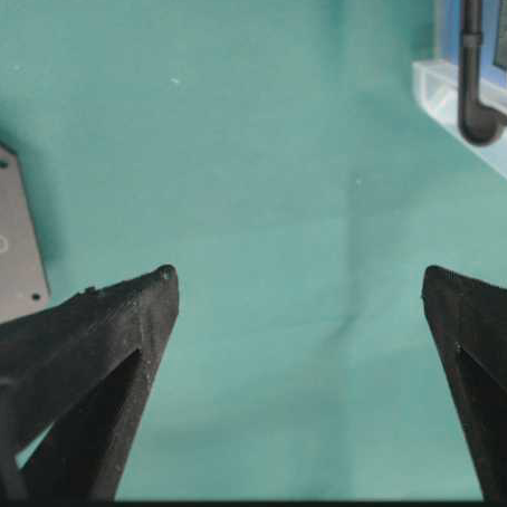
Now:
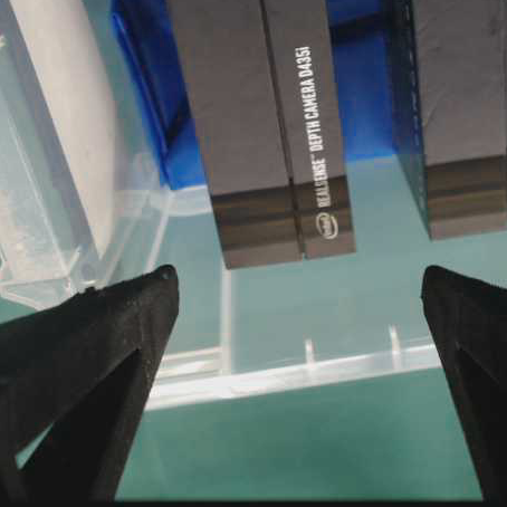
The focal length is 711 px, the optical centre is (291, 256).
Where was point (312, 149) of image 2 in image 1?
out of view
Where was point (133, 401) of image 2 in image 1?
on the gripper
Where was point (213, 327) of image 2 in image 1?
out of view
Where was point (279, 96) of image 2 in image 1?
out of view
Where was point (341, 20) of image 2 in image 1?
out of view
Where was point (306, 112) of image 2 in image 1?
out of view
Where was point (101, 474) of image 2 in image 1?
on the gripper
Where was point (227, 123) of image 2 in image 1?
out of view
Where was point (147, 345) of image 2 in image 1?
on the gripper
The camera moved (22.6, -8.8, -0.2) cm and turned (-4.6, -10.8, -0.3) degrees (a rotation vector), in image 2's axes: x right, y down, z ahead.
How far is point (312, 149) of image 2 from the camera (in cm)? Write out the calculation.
Match in image 1: out of view, so can't triangulate
Depth by eye ≈ 26.3 cm
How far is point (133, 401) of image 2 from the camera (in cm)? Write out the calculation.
Match in image 1: it moves with the camera, so can't triangulate
Depth by eye ≈ 14.0 cm
